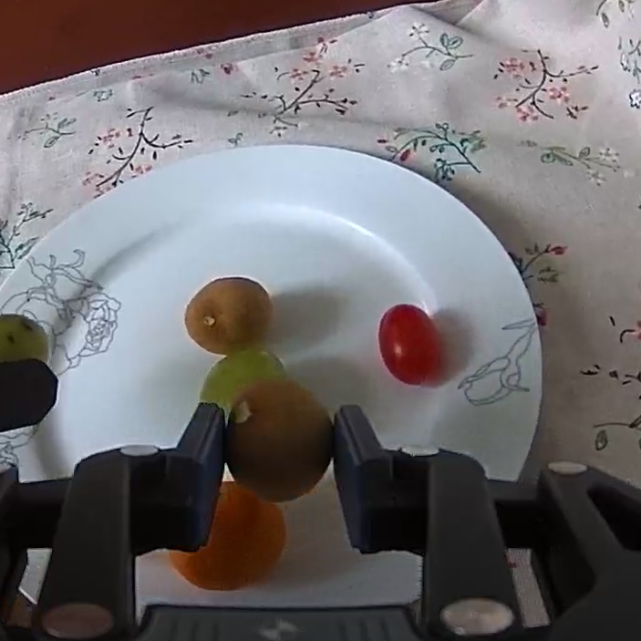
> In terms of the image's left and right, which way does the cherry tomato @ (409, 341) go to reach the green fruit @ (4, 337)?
left
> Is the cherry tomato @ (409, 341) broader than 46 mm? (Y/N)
N.
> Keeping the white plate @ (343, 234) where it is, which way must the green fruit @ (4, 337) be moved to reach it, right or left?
right
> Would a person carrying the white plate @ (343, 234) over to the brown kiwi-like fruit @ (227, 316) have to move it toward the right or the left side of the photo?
left
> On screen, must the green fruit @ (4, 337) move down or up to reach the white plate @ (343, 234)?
up
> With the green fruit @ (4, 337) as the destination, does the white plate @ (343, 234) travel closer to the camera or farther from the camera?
closer
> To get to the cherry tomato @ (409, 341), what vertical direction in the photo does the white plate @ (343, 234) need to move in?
down
